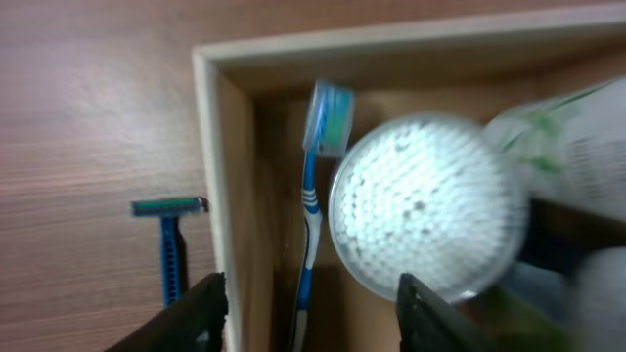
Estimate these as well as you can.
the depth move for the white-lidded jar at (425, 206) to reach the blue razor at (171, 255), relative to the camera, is farther
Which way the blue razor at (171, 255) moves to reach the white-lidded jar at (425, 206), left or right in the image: right.
